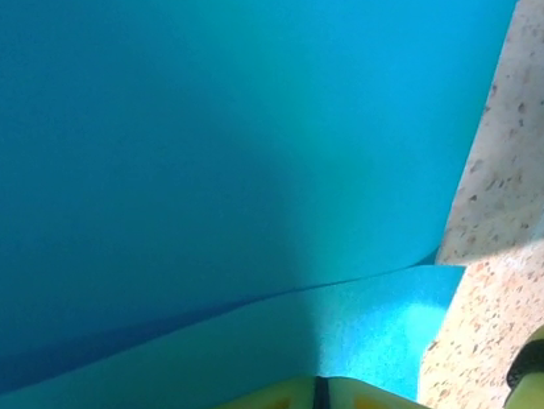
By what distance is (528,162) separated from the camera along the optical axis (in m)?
0.112

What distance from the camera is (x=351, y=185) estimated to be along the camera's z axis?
0.256 ft

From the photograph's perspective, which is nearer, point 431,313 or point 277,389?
point 277,389

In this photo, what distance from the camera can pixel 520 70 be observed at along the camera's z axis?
0.094 meters

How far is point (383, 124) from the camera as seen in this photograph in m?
0.076

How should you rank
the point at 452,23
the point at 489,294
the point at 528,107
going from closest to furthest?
the point at 452,23, the point at 528,107, the point at 489,294

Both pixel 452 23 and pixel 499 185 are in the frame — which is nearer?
pixel 452 23

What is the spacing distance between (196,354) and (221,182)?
26 millimetres

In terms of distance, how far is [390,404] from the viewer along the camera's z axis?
0.075m

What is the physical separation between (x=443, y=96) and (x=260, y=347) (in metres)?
0.050

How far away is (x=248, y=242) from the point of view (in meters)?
0.071

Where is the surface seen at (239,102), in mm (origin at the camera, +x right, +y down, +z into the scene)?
(-4, -12, 61)

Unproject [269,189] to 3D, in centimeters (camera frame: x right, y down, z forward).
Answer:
(0.0, -0.2, 6.9)

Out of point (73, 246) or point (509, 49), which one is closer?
point (73, 246)

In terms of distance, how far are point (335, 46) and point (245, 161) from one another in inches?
0.73

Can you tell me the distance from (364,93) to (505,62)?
0.036 metres

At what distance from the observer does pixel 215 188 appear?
64 mm

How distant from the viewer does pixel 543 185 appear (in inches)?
4.80

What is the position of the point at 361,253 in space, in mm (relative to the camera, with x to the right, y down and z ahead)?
(15, 8, 87)

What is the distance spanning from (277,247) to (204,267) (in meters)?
0.011

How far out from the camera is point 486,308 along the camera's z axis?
136mm

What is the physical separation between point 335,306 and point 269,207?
0.028 meters

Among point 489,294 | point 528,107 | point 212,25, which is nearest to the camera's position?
point 212,25
